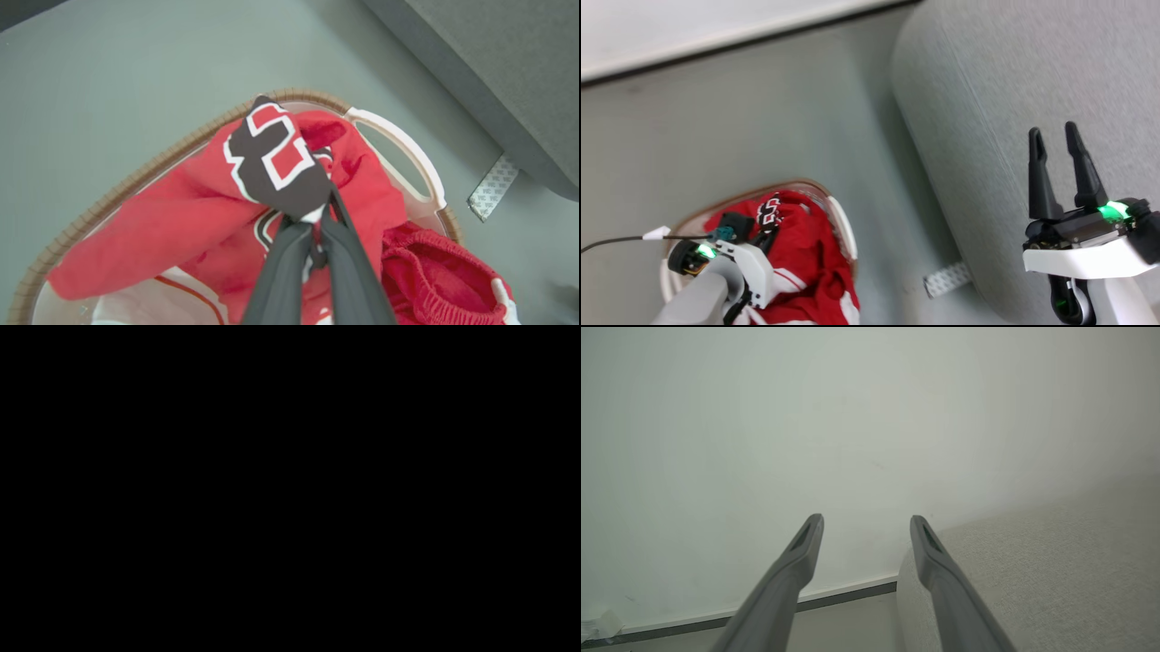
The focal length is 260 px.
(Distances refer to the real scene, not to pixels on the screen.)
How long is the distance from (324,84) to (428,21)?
16.4 cm

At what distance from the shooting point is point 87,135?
35.4 centimetres

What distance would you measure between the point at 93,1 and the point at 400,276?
0.56 m

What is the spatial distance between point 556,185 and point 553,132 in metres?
0.10

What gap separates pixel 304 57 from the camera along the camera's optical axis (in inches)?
16.64

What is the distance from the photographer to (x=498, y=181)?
15.53 inches

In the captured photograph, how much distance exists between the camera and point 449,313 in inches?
6.04

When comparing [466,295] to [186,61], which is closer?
[466,295]

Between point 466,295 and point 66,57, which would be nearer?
point 466,295

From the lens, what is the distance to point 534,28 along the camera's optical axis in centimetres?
23.3

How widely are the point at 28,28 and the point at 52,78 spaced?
0.316 feet

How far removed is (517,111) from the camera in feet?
0.97

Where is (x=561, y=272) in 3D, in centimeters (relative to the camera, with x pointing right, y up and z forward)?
(43.7, -17.7, 36.1)

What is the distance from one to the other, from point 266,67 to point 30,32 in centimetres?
34.6

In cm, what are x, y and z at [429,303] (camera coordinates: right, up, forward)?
(9.3, -9.4, 16.1)

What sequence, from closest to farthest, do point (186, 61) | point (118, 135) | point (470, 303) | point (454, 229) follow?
1. point (470, 303)
2. point (454, 229)
3. point (118, 135)
4. point (186, 61)

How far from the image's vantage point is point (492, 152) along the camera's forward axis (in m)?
0.41

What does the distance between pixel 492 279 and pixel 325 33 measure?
1.369 ft

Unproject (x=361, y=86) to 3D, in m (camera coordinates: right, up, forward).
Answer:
(0.118, 0.124, 0.418)

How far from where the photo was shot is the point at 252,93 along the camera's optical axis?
0.40 meters

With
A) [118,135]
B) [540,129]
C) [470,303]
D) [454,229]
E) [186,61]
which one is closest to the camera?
[470,303]

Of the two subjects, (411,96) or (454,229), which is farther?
(411,96)

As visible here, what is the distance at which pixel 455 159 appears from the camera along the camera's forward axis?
0.40 m
